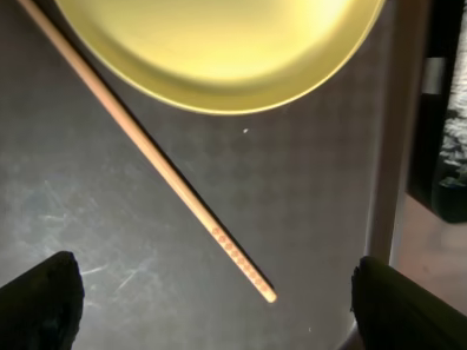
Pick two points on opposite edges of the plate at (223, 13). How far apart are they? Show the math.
Physical size ≈ 16.8 cm
Opposite edges: (67, 20), (374, 20)
Size in pixels = 374 - 67 = 307 px
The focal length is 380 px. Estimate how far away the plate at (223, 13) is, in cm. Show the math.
Distance from the camera = focal length * physical size / size in pixels = 380 * 16.8 / 307 = 20.8 cm
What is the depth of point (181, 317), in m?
0.242
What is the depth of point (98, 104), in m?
0.198
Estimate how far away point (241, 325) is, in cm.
25.9
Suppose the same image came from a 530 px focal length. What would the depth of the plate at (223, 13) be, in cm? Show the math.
Distance from the camera = focal length * physical size / size in pixels = 530 * 16.8 / 307 = 29.0 cm
